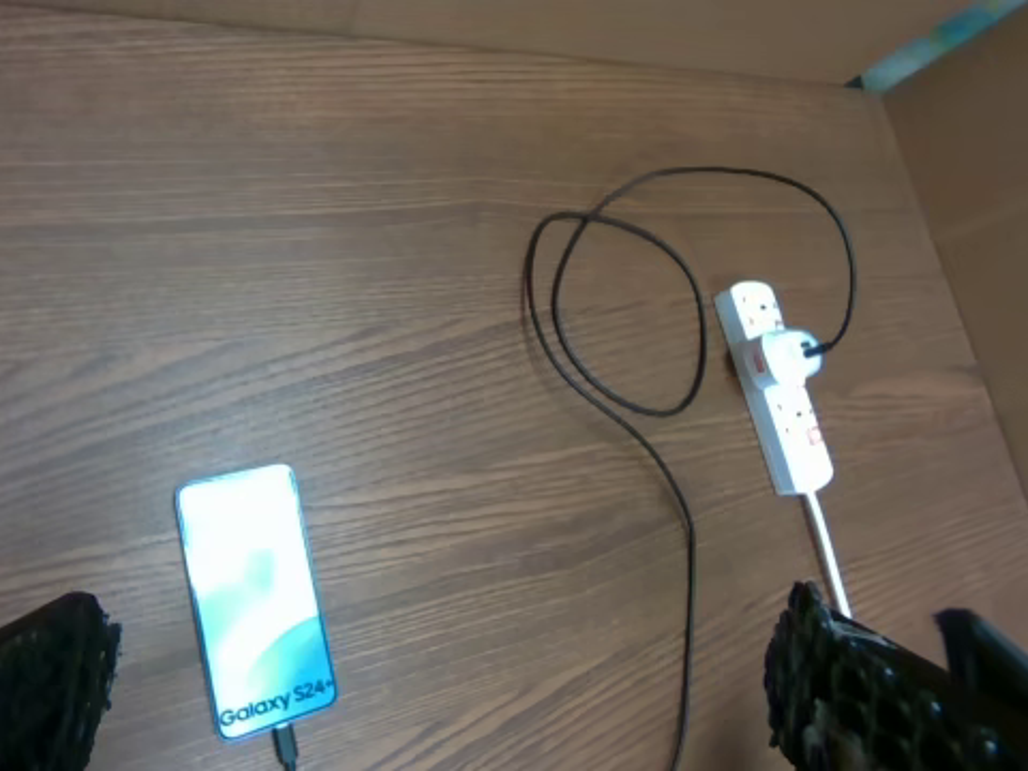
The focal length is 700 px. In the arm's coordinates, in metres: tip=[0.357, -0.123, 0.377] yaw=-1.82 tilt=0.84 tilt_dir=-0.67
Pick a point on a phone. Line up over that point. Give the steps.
Phone: pixel (247, 560)
Where the gripper would land: (183, 600)
Gap right in the picture ≈ 0.035 m
Gap up in the picture ≈ 0.025 m
Picture right, in the arm's axes = (cos(yaw), sin(yaw)) = (cos(-1.82), sin(-1.82)) = (-0.247, -0.969)
Picture up, in the arm's axes = (-sin(yaw), cos(yaw)) = (0.969, -0.247)
Move = gap right * picture right + gap up * picture up = 0.035 * (-0.247, -0.969) + 0.025 * (0.969, -0.247) = (0.016, -0.040) m
Target = tip + move = (0.357, -0.123) + (0.016, -0.040) = (0.373, -0.163) m
Distance to move = sqrt(0.016^2 + (-0.040)^2) = 0.043 m
Lined up before moving (within 0.02 m)? 0.043 >= 0.02, so no
